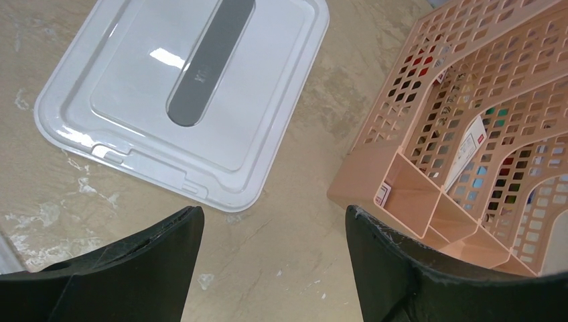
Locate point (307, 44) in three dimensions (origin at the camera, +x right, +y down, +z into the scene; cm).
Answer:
(2.3, -14.5, 34.9)

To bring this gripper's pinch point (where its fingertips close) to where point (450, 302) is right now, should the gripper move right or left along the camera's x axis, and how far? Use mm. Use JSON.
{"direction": "right", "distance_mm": 39}

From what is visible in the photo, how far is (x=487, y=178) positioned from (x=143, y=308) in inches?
16.89

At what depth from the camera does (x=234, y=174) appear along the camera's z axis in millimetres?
305

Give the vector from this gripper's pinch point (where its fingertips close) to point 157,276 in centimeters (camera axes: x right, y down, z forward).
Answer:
(-3.6, 1.3, -5.3)

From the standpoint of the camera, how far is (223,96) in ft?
0.99

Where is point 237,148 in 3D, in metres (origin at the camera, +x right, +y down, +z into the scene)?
(-0.054, -0.016, 0.308)

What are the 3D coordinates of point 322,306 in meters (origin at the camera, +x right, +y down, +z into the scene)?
(0.043, 0.179, 0.359)

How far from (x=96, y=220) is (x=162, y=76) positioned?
14.8 centimetres

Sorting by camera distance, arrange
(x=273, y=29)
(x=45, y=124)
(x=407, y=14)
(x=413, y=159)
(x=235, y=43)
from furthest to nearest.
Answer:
(x=407, y=14) → (x=413, y=159) → (x=273, y=29) → (x=235, y=43) → (x=45, y=124)

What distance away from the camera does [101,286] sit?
6.7 cm

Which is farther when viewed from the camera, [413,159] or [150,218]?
[413,159]

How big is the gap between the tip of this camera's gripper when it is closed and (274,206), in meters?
0.19

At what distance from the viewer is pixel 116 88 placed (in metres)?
0.26

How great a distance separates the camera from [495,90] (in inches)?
13.76

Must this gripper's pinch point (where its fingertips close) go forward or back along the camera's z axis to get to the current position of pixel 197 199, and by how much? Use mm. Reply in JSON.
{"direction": "forward", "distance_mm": 143}

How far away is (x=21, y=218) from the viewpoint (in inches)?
9.46

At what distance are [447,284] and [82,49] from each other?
1.039 ft

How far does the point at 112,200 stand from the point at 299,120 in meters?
0.22

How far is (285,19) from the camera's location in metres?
0.34

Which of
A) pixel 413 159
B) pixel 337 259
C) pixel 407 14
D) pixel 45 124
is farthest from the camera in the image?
pixel 407 14

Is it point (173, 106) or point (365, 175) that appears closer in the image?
point (173, 106)

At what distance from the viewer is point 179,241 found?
11.6 cm

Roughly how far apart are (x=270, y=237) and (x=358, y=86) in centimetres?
23.3

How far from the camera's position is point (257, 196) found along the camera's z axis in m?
0.32

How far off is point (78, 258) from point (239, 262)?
9.85 inches

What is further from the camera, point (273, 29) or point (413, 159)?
point (413, 159)
